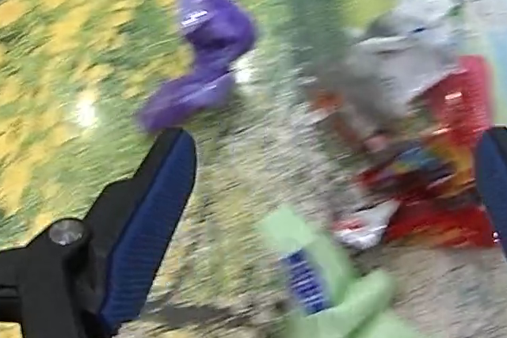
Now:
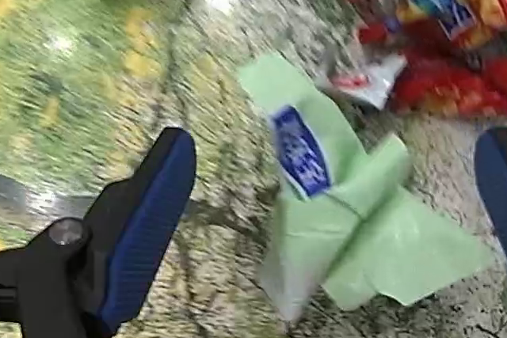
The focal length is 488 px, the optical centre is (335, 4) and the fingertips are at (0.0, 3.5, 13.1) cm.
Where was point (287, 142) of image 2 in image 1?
[297, 274]
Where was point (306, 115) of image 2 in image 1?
[312, 254]
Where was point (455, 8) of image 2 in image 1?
[438, 165]
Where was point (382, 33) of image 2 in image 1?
[378, 179]
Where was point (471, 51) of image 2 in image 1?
[451, 198]
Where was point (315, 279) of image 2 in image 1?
out of view
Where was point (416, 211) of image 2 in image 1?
[396, 325]
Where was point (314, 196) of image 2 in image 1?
[316, 313]
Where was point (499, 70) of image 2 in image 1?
[473, 214]
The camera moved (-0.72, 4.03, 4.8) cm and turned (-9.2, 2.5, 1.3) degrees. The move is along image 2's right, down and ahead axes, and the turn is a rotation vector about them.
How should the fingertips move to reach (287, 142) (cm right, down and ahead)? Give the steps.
In image 1: (297, 274)
Lens distortion: too large to triangulate
Depth by eye ≈ 15.1 cm
Right of the camera = (x − centre x) × depth / focal length = (287 − 335) × 15.1 / 488 = -1.5 cm
Down from the camera = (y − centre y) × depth / focal length = (142 − 4) × 15.1 / 488 = 4.3 cm
Offset = (right, down, depth) − fingertips = (-1.5, 4.3, 15.1) − (0.0, 3.5, 13.1) = (-1.5, 0.8, 2.0) cm
Between the fingers? no
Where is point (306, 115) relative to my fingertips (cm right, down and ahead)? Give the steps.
In image 1: (312, 254)
Lens distortion: too large to triangulate
Depth by eye ≈ 15.6 cm
Right of the camera = (x − centre x) × depth / focal length = (306 − 335) × 15.6 / 488 = -0.9 cm
Down from the camera = (y − centre y) × depth / focal length = (115 − 4) × 15.6 / 488 = 3.5 cm
Offset = (right, down, depth) − fingertips = (-0.9, 3.5, 15.6) − (0.0, 3.5, 13.1) = (-0.9, 0.0, 2.5) cm
Between the fingers? no
